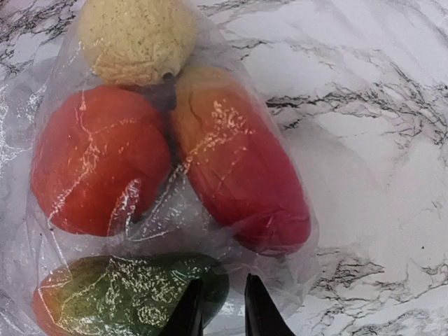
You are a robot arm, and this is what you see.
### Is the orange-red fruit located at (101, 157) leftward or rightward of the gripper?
Left

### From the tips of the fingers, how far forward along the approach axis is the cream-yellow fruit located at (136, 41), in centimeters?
Approximately 4.9 cm

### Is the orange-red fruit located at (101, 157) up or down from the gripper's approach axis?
Up

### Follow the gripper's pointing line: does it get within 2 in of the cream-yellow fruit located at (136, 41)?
No

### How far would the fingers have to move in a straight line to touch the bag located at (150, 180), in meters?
Approximately 0.056 m

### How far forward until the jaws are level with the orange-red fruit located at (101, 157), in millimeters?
Approximately 24 mm

